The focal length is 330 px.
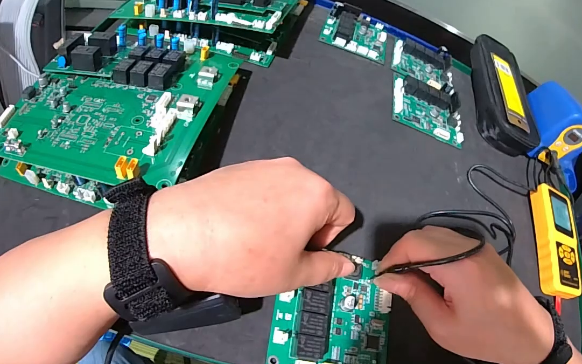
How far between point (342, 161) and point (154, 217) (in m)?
0.199

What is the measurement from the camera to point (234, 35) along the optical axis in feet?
1.128

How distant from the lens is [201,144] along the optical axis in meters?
0.274

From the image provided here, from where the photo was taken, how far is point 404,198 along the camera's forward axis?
0.296 metres

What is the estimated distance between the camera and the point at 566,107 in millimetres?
337

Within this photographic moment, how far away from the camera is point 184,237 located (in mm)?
135

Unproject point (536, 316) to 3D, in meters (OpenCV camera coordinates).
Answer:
(0.159, 0.084, 0.159)

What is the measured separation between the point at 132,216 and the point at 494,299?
0.199m

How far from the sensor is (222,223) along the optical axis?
0.470 ft

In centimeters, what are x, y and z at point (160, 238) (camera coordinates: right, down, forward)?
(-5.7, 2.1, 13.2)

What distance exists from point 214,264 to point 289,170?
66mm

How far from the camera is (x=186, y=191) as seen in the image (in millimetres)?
153

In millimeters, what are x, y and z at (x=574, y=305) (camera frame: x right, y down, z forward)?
(357, 145, 284)

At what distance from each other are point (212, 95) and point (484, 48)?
42.0 cm

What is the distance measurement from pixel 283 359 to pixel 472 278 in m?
0.135

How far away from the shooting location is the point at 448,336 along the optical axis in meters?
0.173

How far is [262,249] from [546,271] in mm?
329

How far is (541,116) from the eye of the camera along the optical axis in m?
0.376
